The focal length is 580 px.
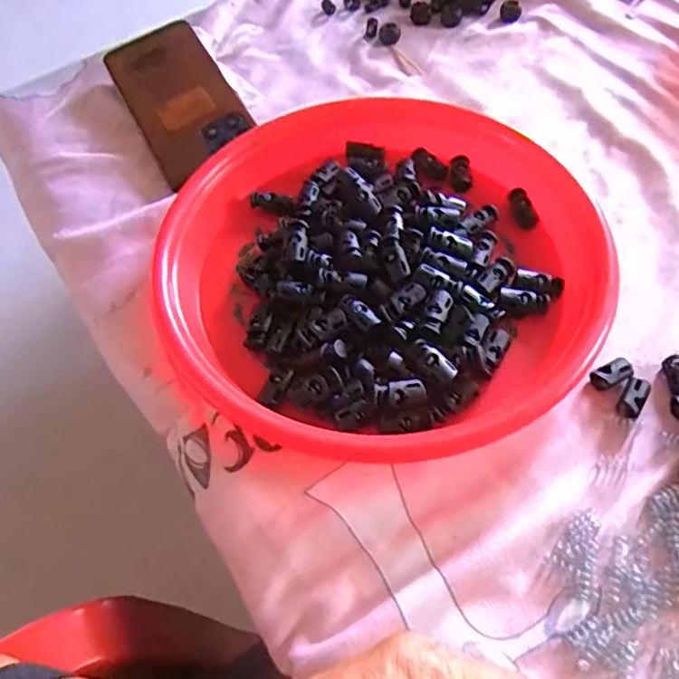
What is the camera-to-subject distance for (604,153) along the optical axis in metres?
0.392

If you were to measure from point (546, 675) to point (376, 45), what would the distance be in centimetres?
45.1

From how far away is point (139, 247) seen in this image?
13.95 inches

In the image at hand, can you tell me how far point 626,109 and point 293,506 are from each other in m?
0.365

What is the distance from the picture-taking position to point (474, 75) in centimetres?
44.4

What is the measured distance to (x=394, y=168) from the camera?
0.384m

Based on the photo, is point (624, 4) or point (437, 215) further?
point (624, 4)

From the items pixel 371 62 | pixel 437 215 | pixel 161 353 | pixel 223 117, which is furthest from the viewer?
pixel 371 62

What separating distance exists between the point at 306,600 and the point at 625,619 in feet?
0.445

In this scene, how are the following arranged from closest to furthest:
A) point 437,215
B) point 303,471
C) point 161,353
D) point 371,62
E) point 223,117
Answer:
point 303,471, point 161,353, point 437,215, point 223,117, point 371,62

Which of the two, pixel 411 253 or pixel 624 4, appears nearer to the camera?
pixel 411 253

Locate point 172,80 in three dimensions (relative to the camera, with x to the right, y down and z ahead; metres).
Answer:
(-0.124, -0.192, 0.426)

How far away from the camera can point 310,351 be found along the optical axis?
30.1 centimetres

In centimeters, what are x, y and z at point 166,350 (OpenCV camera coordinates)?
(-9.4, 0.6, 31.3)

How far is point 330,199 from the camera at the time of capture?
0.361 m

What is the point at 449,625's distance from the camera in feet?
0.809

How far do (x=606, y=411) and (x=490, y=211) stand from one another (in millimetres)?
140

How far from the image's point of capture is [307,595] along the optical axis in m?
0.254

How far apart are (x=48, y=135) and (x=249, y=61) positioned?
167mm

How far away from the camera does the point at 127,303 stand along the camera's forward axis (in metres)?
0.336

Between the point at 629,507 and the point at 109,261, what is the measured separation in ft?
1.026

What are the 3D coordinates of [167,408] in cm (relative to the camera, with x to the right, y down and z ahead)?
(-9.1, 3.7, 30.4)
